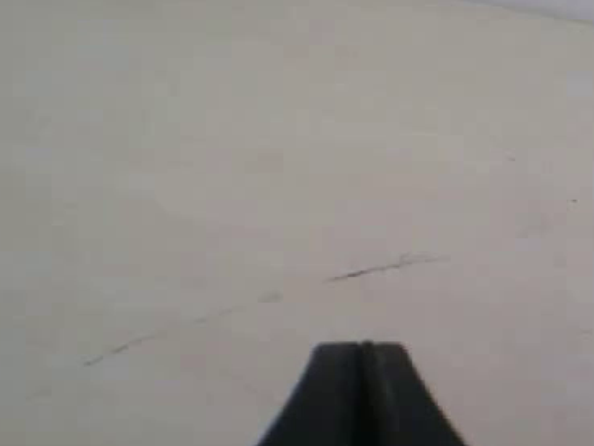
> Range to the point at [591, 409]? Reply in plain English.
In camera coordinates, the point at [591, 409] has a depth of 13.1 inches.
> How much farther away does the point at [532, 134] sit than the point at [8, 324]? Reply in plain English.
Relative to the camera, the point at [532, 134] is deeper than the point at [8, 324] by 6.4 inches.
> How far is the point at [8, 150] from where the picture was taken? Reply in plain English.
The camera is separated from the point at [8, 150] by 16.5 inches.
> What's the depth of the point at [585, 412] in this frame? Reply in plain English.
Looking through the camera, the point at [585, 412] is about 13.0 inches away.
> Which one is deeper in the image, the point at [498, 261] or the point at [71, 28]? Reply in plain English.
Checking the point at [71, 28] against the point at [498, 261], the farther from the camera turns out to be the point at [71, 28].
